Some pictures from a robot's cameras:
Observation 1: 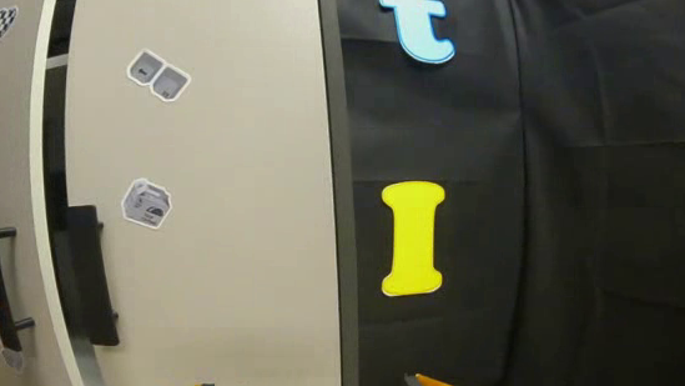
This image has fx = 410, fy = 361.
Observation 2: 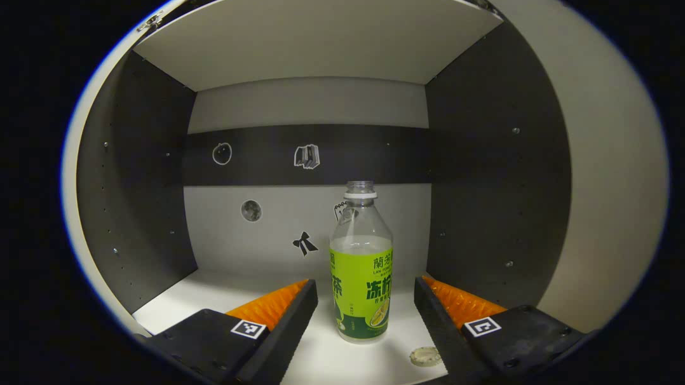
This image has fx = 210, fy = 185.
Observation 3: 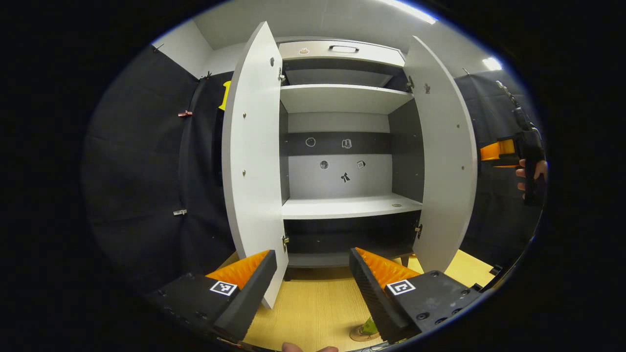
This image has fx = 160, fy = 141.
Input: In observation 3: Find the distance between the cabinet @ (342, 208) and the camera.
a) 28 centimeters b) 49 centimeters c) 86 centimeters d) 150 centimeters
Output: b
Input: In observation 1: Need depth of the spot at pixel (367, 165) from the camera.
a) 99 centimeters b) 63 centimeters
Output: a
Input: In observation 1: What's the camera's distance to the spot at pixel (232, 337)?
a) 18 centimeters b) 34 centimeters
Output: b
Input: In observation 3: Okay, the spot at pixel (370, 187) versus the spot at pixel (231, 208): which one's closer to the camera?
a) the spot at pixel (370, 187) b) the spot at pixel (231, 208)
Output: b
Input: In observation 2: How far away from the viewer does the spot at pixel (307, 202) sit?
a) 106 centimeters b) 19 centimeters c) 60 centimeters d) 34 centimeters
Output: d
